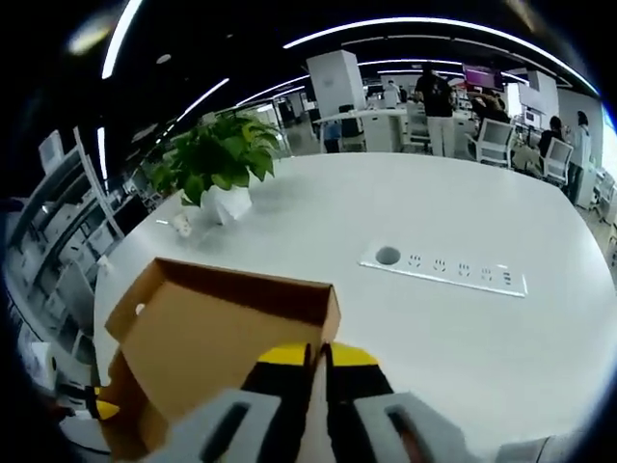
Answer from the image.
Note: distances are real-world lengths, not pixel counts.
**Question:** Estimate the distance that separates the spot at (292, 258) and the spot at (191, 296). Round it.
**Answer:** About 20 cm.

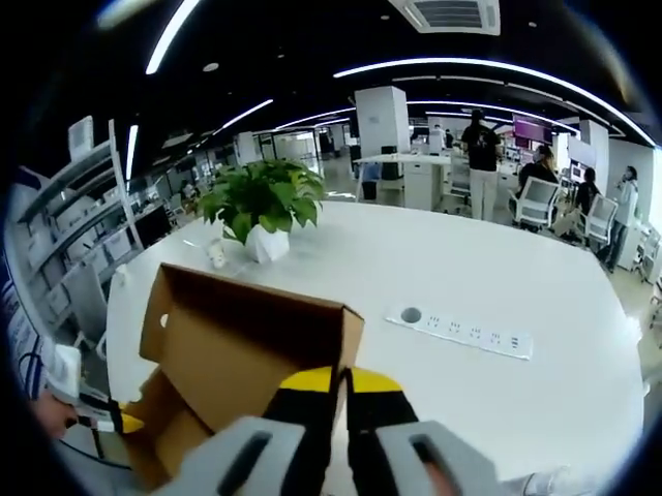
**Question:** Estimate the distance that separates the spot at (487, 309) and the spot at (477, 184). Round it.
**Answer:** About 240 cm.

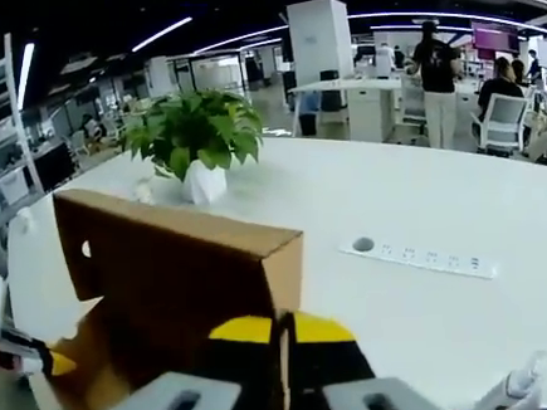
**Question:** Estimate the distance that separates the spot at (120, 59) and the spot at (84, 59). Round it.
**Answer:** About 112 cm.

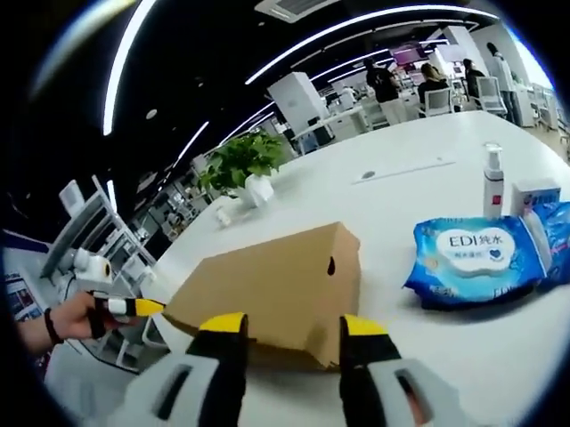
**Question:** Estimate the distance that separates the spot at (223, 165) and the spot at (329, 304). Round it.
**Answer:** About 64 cm.

